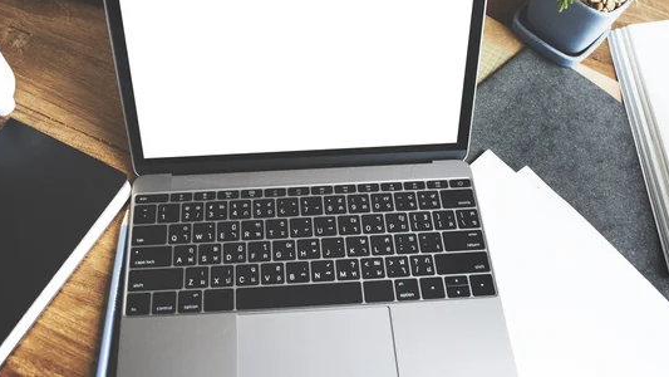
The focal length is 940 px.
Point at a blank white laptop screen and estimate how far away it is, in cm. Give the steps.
Location: (298, 42)
Edge pixels: (129, 52), (468, 32)
Size in the image = sqrt((468 - 129)^2 + (52 - 32)^2) = 340 px
Actual size ≈ 26.4 cm
Distance = focal length * actual size / size in the image = 940 * 26.4 / 340 = 73.0 cm
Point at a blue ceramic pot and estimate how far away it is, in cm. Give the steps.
Location: (567, 20)
Edge pixels: (530, 1), (600, 34)
Size in the image = sqrt((600 - 530)^2 + (34 - 1)^2) = 77 px
Actual size ≈ 6.7 cm
Distance = focal length * actual size / size in the image = 940 * 6.7 / 77 = 81.8 cm
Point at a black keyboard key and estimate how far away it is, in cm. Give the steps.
Location: (299, 295)
Edge pixels: (237, 299), (360, 292)
Size in the image = sqrt((360 - 237)^2 + (299 - 292)^2) = 123 px
Actual size ≈ 9.3 cm
Distance = focal length * actual size / size in the image = 940 * 9.3 / 123 = 71.1 cm
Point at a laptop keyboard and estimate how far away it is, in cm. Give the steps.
Location: (306, 246)
Edge pixels: (128, 259), (482, 239)
Size in the image = sqrt((482 - 128)^2 + (259 - 239)^2) = 355 px
Actual size ≈ 27.3 cm
Distance = focal length * actual size / size in the image = 940 * 27.3 / 355 = 72.3 cm
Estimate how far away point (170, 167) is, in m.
0.757
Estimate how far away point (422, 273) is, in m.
0.717
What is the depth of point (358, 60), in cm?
74.0
